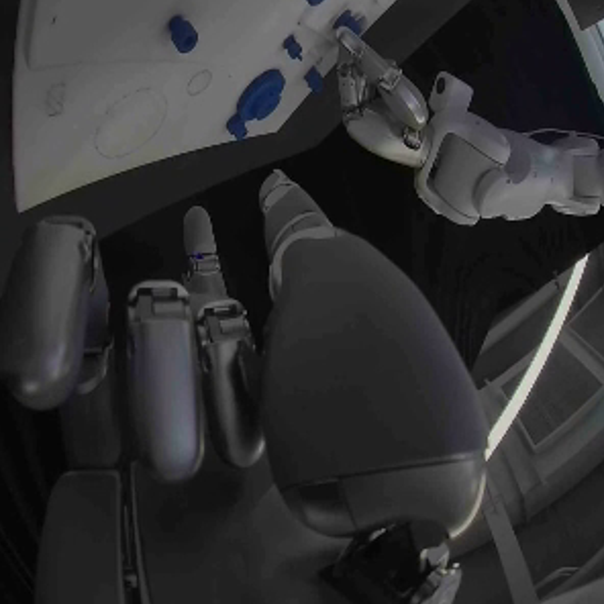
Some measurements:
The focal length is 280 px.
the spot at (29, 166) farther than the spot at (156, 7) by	0.020 m
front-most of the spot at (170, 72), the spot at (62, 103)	The spot at (62, 103)
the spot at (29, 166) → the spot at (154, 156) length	0.127 m
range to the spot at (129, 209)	0.281 m
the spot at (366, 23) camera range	0.282 m
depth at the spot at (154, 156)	0.223 m
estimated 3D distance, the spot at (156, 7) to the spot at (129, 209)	0.239 m
